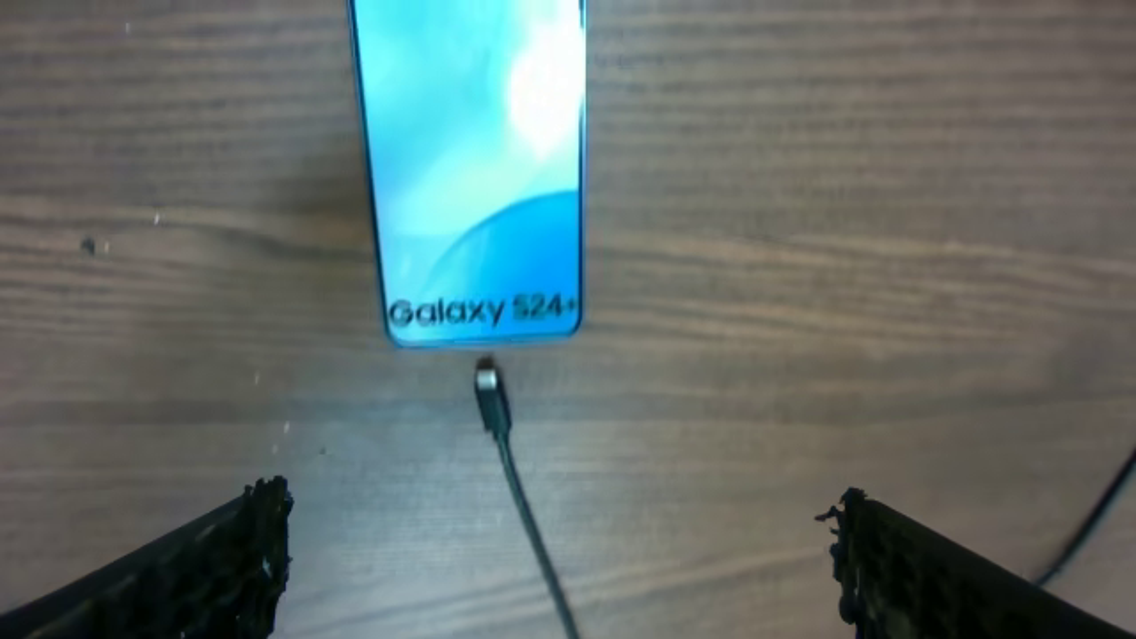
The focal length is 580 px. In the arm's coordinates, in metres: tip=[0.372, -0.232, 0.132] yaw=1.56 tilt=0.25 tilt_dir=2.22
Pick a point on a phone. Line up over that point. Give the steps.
Phone: at (467, 63)
Going straight down, the gripper lands at: (499, 308)
Offset right in the image ~ -0.008 m
Offset up in the image ~ 0.085 m
Image right, in the arm's axes = (cos(yaw), sin(yaw)) = (cos(1.56), sin(1.56)) = (0.011, 1.000)
Image up, in the arm's axes = (-sin(yaw), cos(yaw)) = (-1.000, 0.011)
Move = offset right * image right + offset up * image up = -0.008 * (0.011, 1.000) + 0.085 * (-1.000, 0.011) = (-0.085, -0.007) m
Target = tip + move = (0.372, -0.232) + (-0.085, -0.007) = (0.287, -0.239) m
Length of the move = sqrt((-0.085)**2 + (-0.007)**2) = 0.085 m
Lined up already (within 0.02 m)? 0.085 >= 0.02, so no
